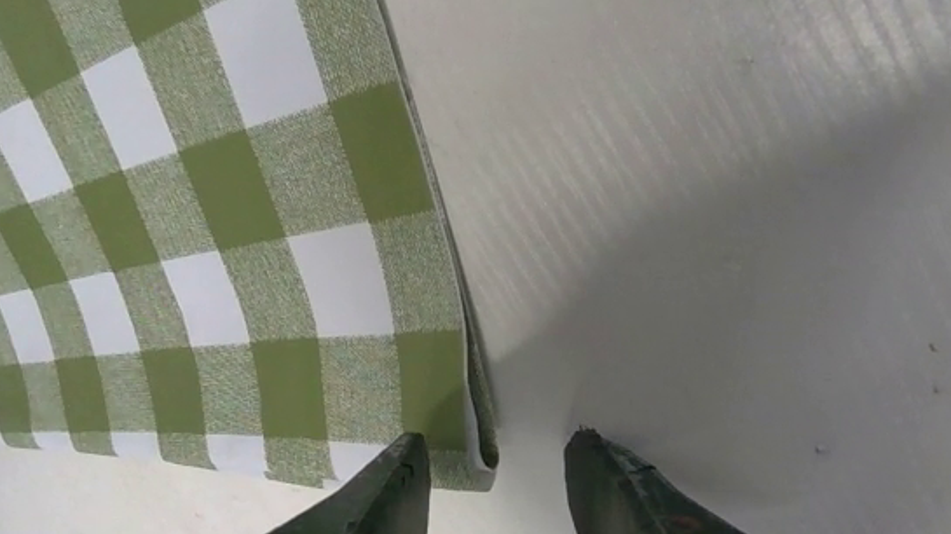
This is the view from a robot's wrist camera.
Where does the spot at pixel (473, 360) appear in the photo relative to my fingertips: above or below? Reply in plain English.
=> The spot at pixel (473, 360) appears above the fingertips in the photo.
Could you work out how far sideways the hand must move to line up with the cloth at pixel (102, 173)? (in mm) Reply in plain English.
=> The sideways correction needed to align the end effector with the cloth at pixel (102, 173) is 102 mm to the left.
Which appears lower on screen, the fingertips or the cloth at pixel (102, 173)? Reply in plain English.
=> The fingertips are lower in the shot.
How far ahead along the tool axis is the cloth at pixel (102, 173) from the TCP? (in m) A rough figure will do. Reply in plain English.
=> The approach-axis offset between the TCP and the cloth at pixel (102, 173) is 0.07 m.
